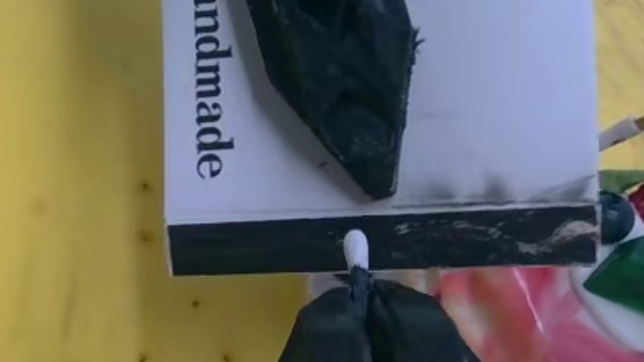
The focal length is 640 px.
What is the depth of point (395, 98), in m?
0.111
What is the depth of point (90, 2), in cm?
20.1
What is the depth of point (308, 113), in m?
0.113
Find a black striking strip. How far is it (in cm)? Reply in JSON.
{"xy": [540, 233], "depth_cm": 11.3}
